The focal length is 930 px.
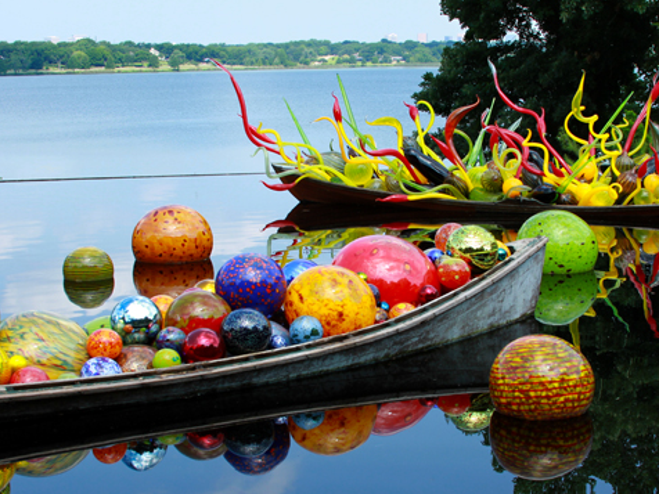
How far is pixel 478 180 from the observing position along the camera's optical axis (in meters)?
9.07

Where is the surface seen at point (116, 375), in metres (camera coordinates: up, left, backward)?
(-0.54, 0.88, -3.93)

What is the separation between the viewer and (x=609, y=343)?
5.06 metres

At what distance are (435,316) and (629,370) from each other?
1016 mm

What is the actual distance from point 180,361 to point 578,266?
3458 millimetres

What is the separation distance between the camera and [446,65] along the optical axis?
20.5m

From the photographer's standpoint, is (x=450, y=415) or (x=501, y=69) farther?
(x=501, y=69)

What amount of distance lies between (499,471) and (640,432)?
703mm

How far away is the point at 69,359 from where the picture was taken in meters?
4.37

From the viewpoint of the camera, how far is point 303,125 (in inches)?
2537

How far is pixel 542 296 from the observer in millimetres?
6133

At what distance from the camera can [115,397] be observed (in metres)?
4.00

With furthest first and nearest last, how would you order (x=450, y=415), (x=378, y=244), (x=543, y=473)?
(x=378, y=244) → (x=450, y=415) → (x=543, y=473)

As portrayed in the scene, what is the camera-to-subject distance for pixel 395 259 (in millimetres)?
5307

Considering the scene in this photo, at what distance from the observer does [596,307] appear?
5.84 meters

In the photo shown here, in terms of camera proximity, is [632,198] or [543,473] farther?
[632,198]

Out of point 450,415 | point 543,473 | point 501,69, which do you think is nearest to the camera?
point 543,473

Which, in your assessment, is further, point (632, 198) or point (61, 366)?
point (632, 198)

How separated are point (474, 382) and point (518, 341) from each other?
534 mm

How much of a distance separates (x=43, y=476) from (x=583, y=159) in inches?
254

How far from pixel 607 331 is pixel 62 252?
4945mm

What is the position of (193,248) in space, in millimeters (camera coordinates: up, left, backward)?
(-13, 1104, -7701)

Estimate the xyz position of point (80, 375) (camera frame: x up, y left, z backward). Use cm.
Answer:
(-58, 111, -427)
